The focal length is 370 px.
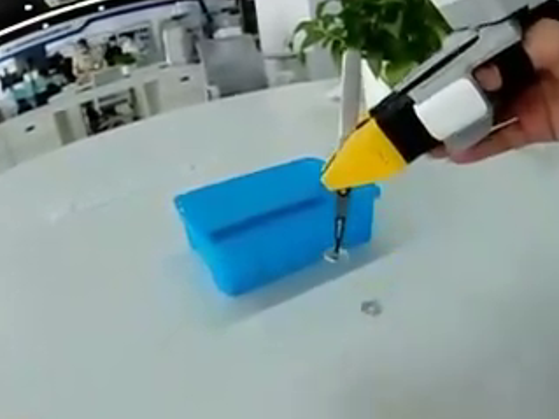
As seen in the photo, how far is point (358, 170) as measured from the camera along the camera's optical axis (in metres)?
0.191

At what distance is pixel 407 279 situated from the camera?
303mm

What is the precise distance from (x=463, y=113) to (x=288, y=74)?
8.763 ft

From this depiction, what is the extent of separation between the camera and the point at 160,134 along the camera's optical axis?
837mm

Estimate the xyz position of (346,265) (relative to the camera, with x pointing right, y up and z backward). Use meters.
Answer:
(0.061, -0.050, -0.328)

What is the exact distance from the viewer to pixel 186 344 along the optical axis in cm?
26.1

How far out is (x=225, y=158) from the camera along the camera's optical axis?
616 millimetres

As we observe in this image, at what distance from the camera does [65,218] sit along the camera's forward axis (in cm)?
49.4

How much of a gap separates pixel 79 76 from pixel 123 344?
4.880m

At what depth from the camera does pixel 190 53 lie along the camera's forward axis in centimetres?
302.4

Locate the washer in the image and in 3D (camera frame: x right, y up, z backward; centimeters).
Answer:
(370, 311), at (7.2, -7.8, -27.4)

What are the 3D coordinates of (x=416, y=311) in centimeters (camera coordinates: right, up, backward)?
(10.8, -7.7, -26.8)

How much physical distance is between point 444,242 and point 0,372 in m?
0.440

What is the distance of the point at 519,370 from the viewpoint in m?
0.201

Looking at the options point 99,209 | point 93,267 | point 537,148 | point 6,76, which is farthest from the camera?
point 6,76

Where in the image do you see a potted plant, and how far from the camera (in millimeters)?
(384, 21), 609 millimeters

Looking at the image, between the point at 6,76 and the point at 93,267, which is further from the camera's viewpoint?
the point at 6,76

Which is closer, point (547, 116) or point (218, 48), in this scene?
point (547, 116)

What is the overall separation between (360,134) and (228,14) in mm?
5478
